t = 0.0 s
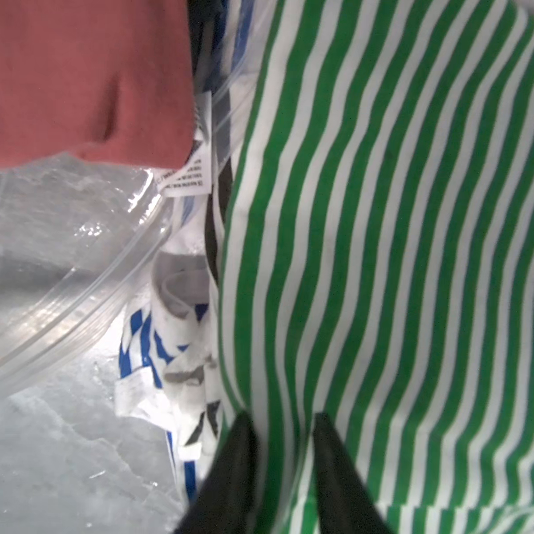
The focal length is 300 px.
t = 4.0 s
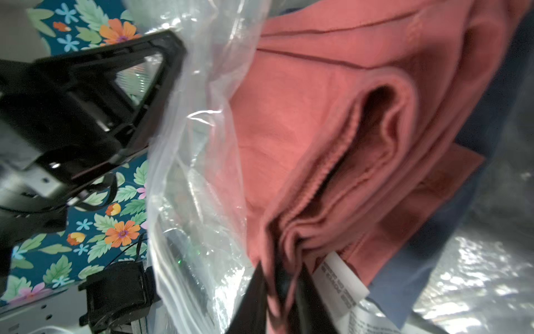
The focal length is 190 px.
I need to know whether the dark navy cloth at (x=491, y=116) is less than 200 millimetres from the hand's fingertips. yep
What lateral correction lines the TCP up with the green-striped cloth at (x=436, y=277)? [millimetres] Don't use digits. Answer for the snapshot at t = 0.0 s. right: seventy-one millimetres
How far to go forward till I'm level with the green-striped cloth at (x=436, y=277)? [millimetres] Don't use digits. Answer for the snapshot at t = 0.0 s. fifty-two millimetres
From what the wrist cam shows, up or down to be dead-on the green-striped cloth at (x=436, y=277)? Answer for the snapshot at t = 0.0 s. up
